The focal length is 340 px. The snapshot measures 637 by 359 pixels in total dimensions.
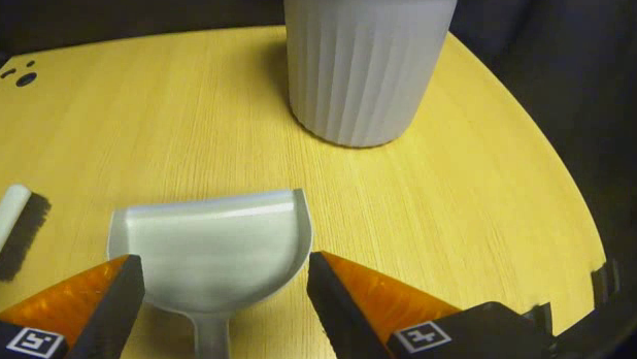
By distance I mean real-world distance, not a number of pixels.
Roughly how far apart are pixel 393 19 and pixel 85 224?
1.273 feet

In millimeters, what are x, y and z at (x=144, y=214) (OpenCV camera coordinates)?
(-178, 48, 312)

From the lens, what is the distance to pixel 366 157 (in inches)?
16.10

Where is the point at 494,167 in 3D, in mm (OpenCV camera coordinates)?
(251, -5, 420)

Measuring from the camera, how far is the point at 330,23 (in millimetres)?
254

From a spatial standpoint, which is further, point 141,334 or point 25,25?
point 25,25

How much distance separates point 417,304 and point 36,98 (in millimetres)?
649

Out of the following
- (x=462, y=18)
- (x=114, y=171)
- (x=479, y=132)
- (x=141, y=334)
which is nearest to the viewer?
(x=141, y=334)

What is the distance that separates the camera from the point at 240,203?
0.340 metres

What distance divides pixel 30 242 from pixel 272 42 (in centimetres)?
55.8

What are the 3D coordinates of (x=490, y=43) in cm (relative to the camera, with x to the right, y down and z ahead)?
(47.2, -34.8, 70.6)

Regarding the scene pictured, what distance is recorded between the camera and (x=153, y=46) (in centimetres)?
54.2

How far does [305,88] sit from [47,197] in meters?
0.351

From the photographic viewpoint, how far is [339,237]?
0.336 metres

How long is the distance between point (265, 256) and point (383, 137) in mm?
207

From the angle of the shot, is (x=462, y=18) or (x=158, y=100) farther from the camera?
(x=462, y=18)

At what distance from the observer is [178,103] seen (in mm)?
440

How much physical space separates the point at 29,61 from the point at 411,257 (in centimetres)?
85.5

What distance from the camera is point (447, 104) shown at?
497 millimetres

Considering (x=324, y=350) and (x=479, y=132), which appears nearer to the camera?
(x=324, y=350)

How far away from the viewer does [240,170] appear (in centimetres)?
37.6

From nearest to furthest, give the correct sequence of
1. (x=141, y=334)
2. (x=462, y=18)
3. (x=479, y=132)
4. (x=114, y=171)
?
(x=141, y=334)
(x=114, y=171)
(x=479, y=132)
(x=462, y=18)

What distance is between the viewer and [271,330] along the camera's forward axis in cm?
26.7
